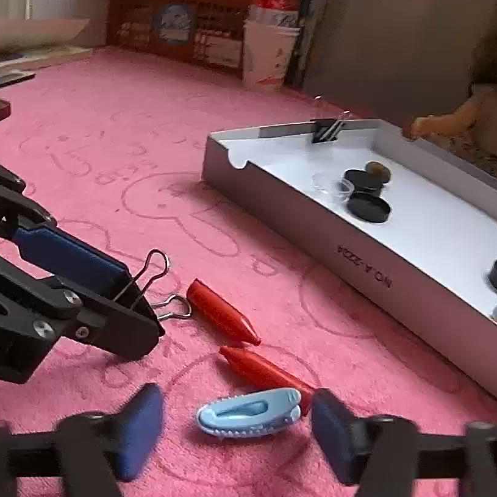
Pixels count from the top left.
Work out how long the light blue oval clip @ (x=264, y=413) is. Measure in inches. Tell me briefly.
Around 1.5 inches, longest side.
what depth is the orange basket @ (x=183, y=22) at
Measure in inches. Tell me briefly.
26.7 inches from the camera.
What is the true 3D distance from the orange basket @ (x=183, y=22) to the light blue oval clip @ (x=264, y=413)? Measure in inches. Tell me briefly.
Around 28.5 inches, point to point.
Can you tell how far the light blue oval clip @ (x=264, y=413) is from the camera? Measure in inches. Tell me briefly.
6.4 inches from the camera.
